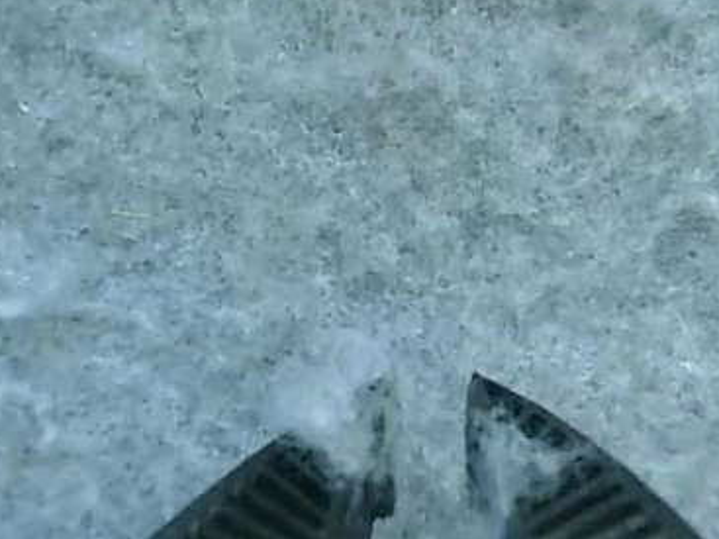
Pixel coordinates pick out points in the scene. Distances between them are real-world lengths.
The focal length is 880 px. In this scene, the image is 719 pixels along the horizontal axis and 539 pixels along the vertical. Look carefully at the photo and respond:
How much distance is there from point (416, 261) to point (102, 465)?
0.057m

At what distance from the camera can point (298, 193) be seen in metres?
0.139

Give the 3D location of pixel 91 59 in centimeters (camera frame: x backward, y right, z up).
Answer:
(-14.6, -4.3, 3.4)

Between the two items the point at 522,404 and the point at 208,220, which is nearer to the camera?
the point at 522,404

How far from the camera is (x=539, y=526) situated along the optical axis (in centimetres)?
10.3

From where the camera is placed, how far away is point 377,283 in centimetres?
13.5

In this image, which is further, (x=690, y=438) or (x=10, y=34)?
(x=10, y=34)

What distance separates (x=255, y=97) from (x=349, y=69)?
0.051 feet

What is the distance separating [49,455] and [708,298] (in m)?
0.103

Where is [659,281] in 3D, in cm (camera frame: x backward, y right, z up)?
(-12.9, 4.5, -0.2)

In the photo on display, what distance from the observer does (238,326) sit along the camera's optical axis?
138mm

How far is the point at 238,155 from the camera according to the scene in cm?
14.1

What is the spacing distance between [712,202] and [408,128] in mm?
47

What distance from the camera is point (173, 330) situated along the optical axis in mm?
140

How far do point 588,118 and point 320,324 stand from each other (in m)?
0.052

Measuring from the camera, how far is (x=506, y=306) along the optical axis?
0.433ft

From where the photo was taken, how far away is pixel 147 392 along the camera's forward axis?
0.457 ft

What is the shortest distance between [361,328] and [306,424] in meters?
0.017

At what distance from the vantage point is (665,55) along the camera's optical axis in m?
0.132

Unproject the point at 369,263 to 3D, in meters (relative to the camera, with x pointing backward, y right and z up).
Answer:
(-0.136, 0.002, 0.001)
